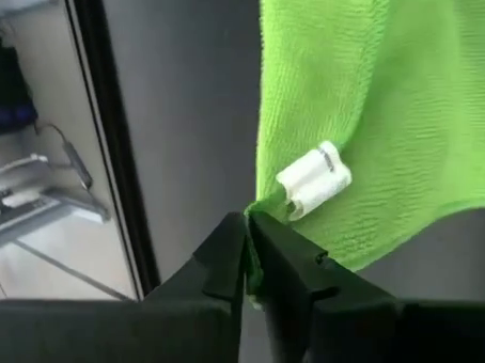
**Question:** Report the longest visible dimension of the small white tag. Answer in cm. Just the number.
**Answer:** 2.4

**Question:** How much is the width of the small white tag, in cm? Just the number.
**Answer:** 1.6

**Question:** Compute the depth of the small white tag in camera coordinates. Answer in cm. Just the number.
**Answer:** 11.3

